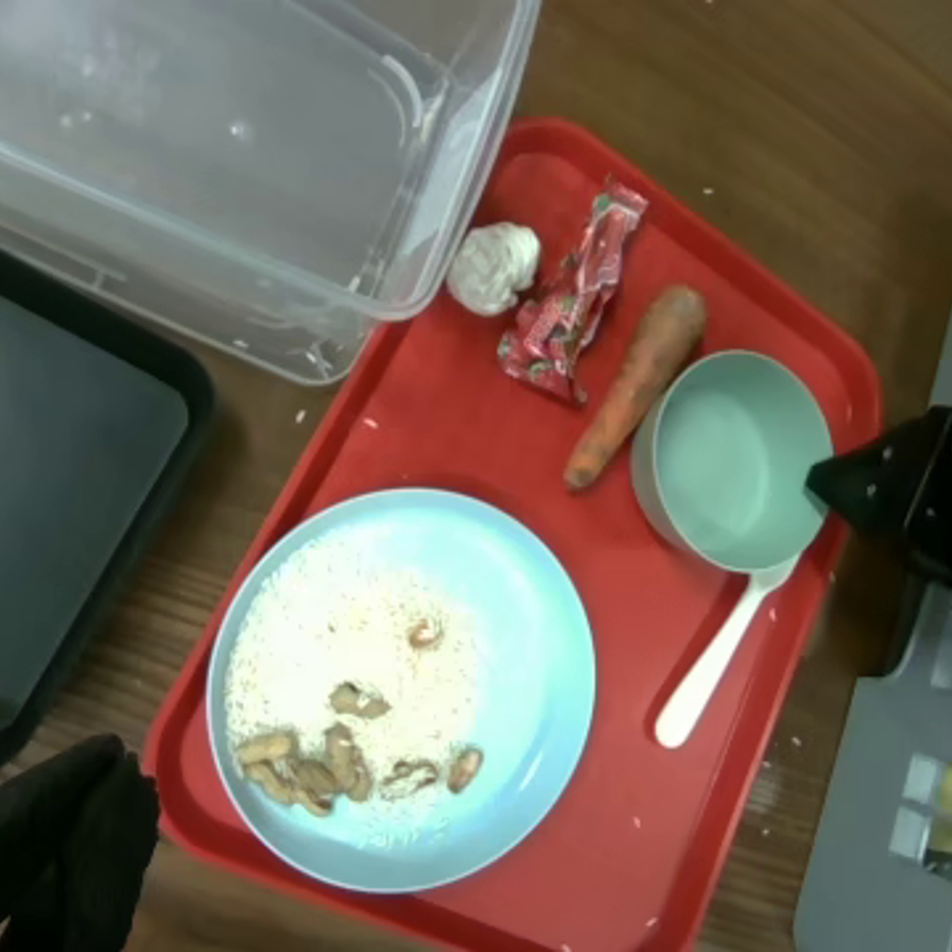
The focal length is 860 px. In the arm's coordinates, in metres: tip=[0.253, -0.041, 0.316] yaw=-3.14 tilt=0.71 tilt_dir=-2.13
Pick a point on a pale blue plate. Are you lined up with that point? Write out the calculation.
Pale blue plate: pixel (435, 530)
Going straight down, the gripper lands at: (264, 635)
Error right in the picture ~ 0.077 m
Error up in the picture ~ 0.050 m
Picture right, in the arm's axes = (cos(yaw), sin(yaw)) = (cos(-3.14), sin(-3.14)) = (-1.000, -0.002)
Picture up, in the arm's axes = (-sin(yaw), cos(yaw)) = (0.002, -1.000)
Move = error right * picture right + error up * picture up = 0.077 * (-1.000, -0.002) + 0.050 * (0.002, -1.000) = (-0.077, -0.050) m
Target = tip + move = (0.253, -0.041) + (-0.077, -0.050) = (0.176, -0.091) m
Length of the move = sqrt((-0.077)**2 + (-0.050)**2) = 0.092 m
Lined up (within 0.02 m)? 0.092 >= 0.02, so no
